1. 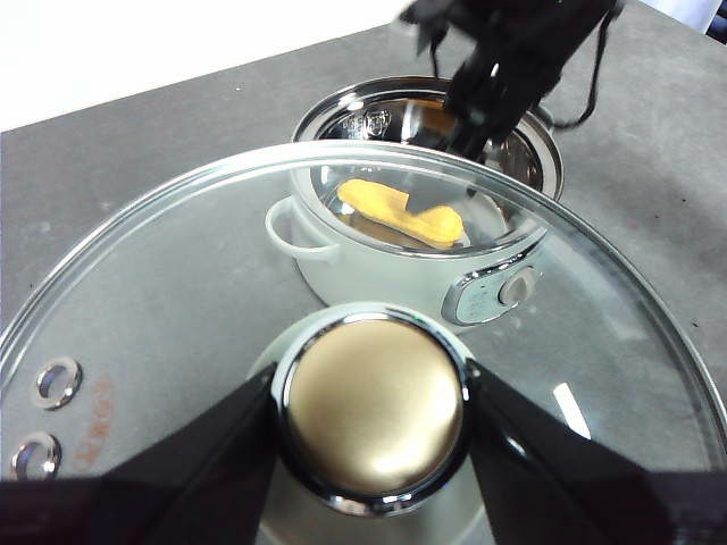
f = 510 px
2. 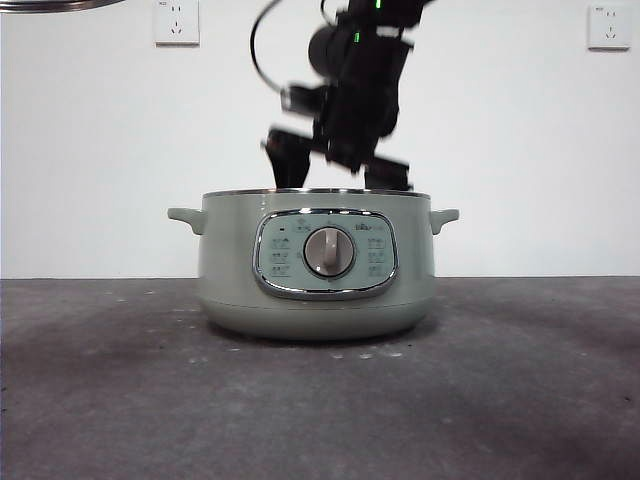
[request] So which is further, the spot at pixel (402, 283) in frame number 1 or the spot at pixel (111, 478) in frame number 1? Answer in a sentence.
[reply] The more distant is the spot at pixel (402, 283) in frame number 1.
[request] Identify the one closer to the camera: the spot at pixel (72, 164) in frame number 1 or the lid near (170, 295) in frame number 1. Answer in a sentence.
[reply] The closer one is the lid near (170, 295) in frame number 1.
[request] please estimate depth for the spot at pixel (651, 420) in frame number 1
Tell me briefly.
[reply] Roughly 45.2 cm.
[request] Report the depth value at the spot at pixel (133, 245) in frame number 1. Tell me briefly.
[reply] Roughly 19.3 cm from the viewpoint.
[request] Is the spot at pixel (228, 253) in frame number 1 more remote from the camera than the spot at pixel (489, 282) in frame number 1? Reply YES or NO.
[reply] YES.
